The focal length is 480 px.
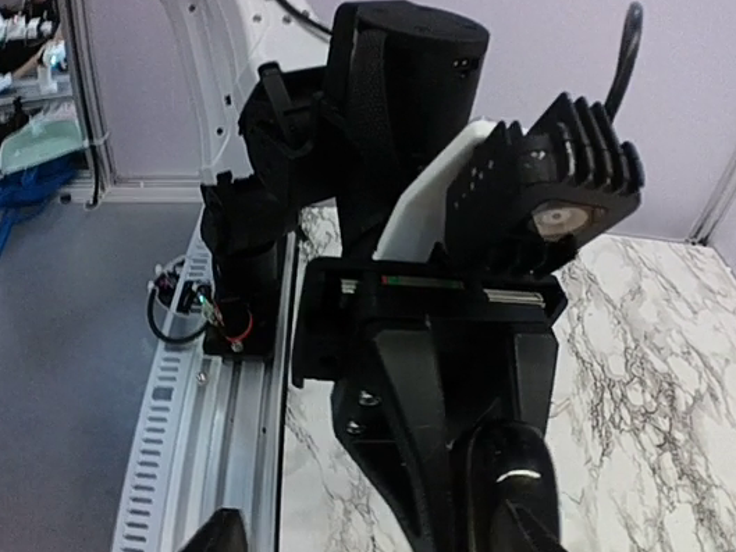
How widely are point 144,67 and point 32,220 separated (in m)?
0.263

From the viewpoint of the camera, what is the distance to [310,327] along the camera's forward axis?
16.4cm

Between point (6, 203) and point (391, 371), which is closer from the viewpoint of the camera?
point (391, 371)

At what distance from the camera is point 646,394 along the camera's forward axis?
1.495 feet

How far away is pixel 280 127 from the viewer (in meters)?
0.244

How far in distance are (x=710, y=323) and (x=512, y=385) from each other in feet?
1.961

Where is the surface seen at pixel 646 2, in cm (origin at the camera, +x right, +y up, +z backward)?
(37.3, 37.2, -49.8)

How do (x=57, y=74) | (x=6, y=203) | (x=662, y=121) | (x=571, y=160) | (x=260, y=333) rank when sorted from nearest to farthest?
(x=571, y=160), (x=260, y=333), (x=6, y=203), (x=662, y=121), (x=57, y=74)

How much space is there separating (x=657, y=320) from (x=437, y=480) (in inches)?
21.72

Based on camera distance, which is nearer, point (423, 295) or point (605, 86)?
point (423, 295)

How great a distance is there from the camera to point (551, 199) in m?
0.099

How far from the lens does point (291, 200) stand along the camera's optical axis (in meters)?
0.260

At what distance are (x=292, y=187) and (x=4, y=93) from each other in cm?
109.5

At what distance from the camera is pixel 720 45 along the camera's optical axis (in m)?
0.529

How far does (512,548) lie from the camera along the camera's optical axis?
80mm

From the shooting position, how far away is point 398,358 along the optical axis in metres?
0.140

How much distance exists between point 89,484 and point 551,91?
69.9 cm

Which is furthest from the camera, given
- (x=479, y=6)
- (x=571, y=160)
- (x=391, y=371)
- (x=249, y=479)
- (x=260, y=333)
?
(x=479, y=6)

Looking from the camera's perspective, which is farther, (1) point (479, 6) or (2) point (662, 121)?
(2) point (662, 121)

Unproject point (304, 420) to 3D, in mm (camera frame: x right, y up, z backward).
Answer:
(-55, -125, -399)

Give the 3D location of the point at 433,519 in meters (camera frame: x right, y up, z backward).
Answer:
(0.019, -0.069, -0.123)

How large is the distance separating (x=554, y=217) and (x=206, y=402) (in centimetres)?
36.9

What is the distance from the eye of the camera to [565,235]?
0.384ft
